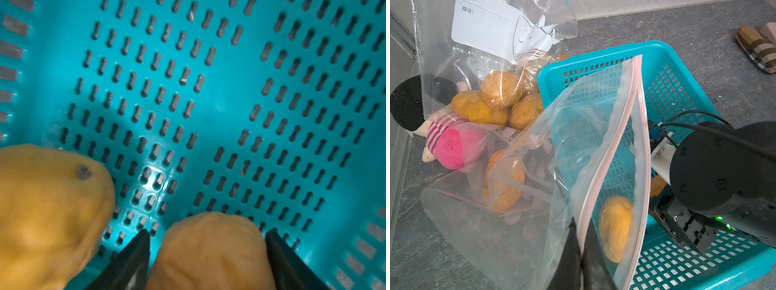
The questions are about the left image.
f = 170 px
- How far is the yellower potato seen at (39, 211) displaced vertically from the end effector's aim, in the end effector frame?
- 1.5 inches up in the tool frame.
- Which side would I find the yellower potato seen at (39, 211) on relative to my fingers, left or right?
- Left, I think.
